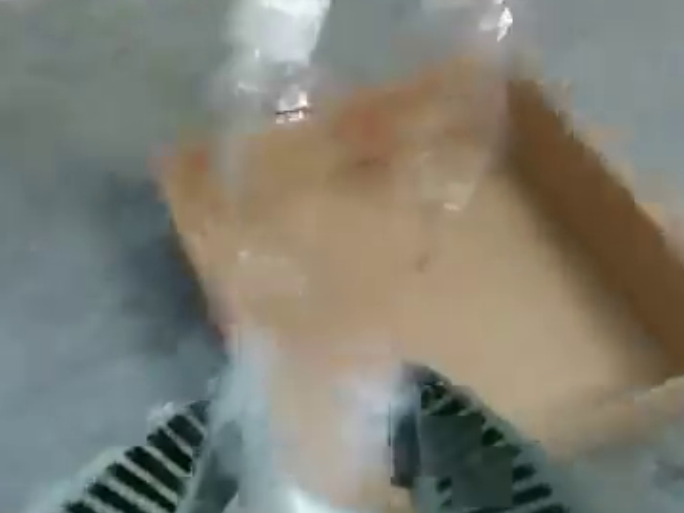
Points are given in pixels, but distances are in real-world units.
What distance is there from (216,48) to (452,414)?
12.70 inches

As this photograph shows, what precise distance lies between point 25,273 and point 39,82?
0.360 feet

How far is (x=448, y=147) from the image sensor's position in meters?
0.368

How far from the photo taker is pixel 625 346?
31.2cm

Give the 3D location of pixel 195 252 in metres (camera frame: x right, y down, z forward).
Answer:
(-0.052, -0.001, 0.305)

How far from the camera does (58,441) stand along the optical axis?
0.920 ft

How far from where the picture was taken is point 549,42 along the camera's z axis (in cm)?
42.0

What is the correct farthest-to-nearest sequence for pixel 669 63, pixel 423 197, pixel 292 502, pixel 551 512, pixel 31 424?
1. pixel 669 63
2. pixel 423 197
3. pixel 31 424
4. pixel 292 502
5. pixel 551 512

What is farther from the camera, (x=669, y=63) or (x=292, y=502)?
(x=669, y=63)

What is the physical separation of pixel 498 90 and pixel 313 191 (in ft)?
0.277

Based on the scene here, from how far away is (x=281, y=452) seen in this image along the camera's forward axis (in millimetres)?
119

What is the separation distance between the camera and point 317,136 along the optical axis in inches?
13.54

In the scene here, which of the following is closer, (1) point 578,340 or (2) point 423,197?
(1) point 578,340

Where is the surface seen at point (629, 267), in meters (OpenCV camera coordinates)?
(0.099, 0.004, 0.304)

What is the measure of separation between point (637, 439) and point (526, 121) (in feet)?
0.409

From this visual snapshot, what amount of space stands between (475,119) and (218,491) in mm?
277

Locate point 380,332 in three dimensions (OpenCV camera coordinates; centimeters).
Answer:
(1.4, 2.8, 31.2)

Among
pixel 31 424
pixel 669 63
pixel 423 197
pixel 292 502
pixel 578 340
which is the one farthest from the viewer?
pixel 669 63

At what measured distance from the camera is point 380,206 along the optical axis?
349 mm

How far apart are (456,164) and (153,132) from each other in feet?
0.429

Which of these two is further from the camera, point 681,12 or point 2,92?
point 681,12

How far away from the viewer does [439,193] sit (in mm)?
354

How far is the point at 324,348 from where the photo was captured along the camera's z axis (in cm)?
30.7
